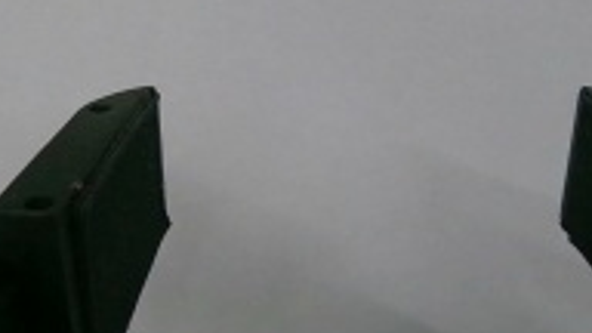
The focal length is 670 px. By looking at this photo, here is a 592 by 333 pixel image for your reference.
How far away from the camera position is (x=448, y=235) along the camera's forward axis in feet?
0.44

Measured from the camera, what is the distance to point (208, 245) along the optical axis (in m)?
0.13

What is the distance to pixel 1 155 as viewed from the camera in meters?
0.14

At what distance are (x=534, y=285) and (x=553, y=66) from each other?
2.44 inches

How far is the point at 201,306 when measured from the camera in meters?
0.12

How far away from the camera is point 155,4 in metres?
0.17

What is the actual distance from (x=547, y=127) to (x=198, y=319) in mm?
88

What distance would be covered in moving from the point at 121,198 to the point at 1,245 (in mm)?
16

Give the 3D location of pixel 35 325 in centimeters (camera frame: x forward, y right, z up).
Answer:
(7.0, -2.6, -1.6)

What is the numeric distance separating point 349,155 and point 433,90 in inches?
1.12

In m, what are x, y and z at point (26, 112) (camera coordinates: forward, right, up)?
(0.146, -0.059, 0.012)

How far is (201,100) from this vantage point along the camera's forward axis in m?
0.15

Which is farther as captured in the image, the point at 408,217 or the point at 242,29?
the point at 242,29

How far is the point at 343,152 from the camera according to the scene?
0.472 feet

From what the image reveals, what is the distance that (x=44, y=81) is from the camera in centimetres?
15.2

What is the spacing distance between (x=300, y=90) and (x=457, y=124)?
3.6 cm

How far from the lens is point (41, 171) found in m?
0.07

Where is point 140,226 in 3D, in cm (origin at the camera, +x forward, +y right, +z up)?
(8.8, -2.0, -0.8)

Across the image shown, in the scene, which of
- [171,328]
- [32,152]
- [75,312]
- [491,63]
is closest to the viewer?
[75,312]

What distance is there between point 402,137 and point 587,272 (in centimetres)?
4.6

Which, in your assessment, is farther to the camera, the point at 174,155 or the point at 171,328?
the point at 174,155

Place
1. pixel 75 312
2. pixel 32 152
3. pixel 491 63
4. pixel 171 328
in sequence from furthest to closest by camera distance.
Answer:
pixel 491 63 → pixel 32 152 → pixel 171 328 → pixel 75 312

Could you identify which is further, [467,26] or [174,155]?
[467,26]
